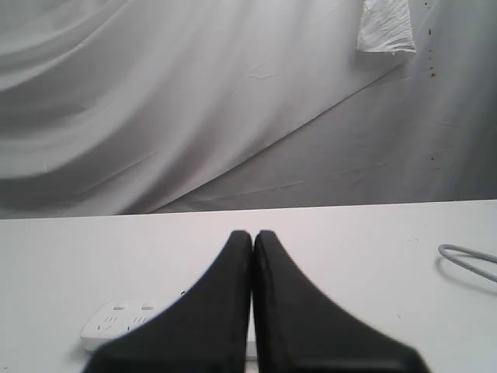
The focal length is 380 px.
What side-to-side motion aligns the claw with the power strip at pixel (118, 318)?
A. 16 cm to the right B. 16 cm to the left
B
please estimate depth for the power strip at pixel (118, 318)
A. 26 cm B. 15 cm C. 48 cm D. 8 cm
C
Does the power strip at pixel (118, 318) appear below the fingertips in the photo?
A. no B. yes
B
